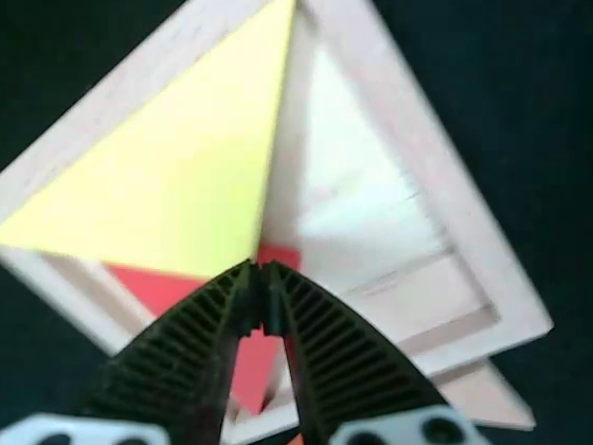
Operator: Find the distance between the red triangle at pixel (254, 361) and the camera.
[A] 15.1 cm
[B] 136.9 cm
[C] 31.5 cm
[D] 65.7 cm
Robot: A
Operator: For this image, determine the depth of pixel (517, 409).
[A] 37.8 cm
[B] 9.8 cm
[C] 24.1 cm
[D] 15.3 cm
Robot: D
Operator: distance from camera to pixel (163, 148)?
[A] 6.0 cm
[B] 11.4 cm
Robot: B
Operator: So how much further back is pixel (573, 389) than the yellow triangle at pixel (180, 176), then?
[A] 2.9 cm
[B] 2.0 cm
[C] 4.2 cm
Robot: C
Operator: Measure how far pixel (517, 409) and pixel (163, 148) are from each other.
[A] 19.6 cm
[B] 13.2 cm
[C] 29.0 cm
Robot: B
Operator: Quick sanity check: pixel (336, 113) more than 5 cm out from the camera?
[A] No
[B] Yes
Robot: B
Operator: Pixel (233, 149) is how far from the camera?
[A] 11.3 cm
[B] 18.1 cm
[C] 28.9 cm
Robot: A
